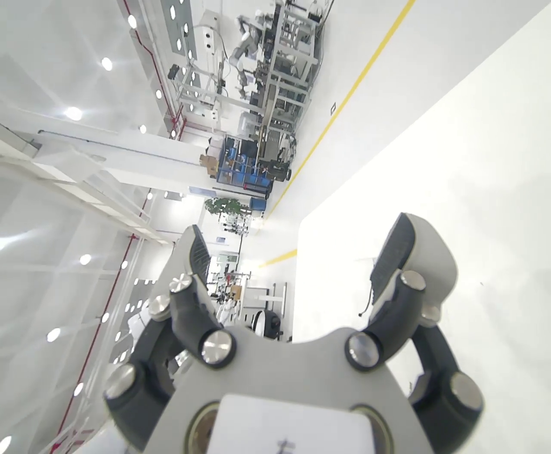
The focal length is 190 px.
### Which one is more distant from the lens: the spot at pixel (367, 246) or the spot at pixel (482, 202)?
Between the spot at pixel (367, 246) and the spot at pixel (482, 202), the one lying at greater depth is the spot at pixel (367, 246).

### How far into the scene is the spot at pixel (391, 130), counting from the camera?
Measured from the camera, the spot at pixel (391, 130) is 1.38 m away.

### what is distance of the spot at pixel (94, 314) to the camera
The range from the camera to the spot at pixel (94, 314) is 4.92 m.

